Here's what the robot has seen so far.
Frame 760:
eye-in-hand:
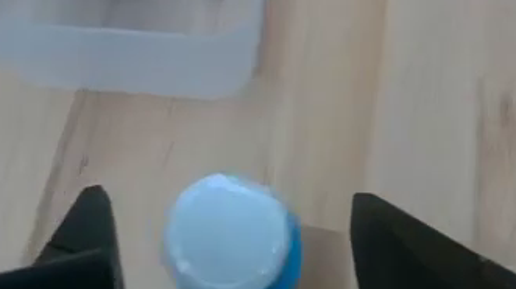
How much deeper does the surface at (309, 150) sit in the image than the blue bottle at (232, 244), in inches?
4.2 inches, approximately.
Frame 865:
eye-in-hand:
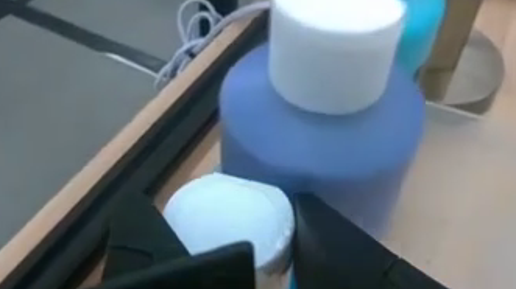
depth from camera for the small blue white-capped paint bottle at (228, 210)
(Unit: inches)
Around 3.9 inches.
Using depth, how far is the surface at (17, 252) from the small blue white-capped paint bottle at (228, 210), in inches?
6.7 inches
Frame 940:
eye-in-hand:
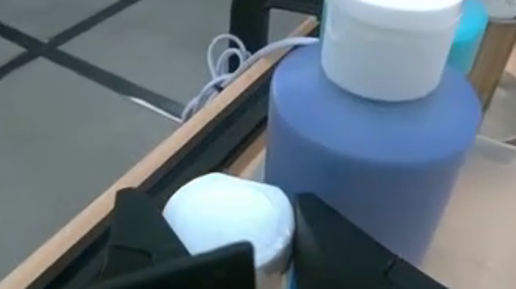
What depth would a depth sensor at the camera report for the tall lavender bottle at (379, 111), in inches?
I'd estimate 4.1 inches.
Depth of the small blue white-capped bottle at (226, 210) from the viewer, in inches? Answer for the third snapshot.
About 3.9 inches.
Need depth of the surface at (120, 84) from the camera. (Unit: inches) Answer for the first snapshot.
Around 8.6 inches.
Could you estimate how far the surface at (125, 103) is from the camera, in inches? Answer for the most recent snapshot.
Looks like 65.2 inches.
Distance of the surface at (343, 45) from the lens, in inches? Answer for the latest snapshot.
Somewhere near 4.0 inches.
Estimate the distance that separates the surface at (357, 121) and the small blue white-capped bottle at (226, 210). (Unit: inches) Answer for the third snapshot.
Roughly 1.3 inches in a straight line.
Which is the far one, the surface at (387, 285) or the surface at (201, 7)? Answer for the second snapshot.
The surface at (201, 7) sits farther back.
